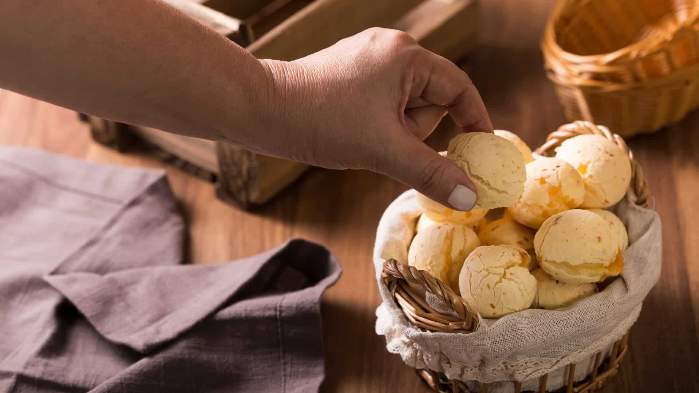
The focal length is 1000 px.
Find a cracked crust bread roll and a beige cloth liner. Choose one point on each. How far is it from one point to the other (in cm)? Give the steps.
Cracked crust bread roll: pixel (578, 247), depth ≈ 63.2 cm
Beige cloth liner: pixel (521, 329), depth ≈ 62.3 cm
Offset across the image ≈ 6.3 cm
Depth offset = 63.2 − 62.3 = 0.9 cm
Distance = √(offset across the image² + depth offset²) = √(6.3² + 0.9²) = 6.4 cm
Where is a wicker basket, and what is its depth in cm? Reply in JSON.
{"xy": [468, 318], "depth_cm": 61.5}
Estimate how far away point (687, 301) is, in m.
0.748
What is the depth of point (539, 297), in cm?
65.5
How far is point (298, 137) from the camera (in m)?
0.621
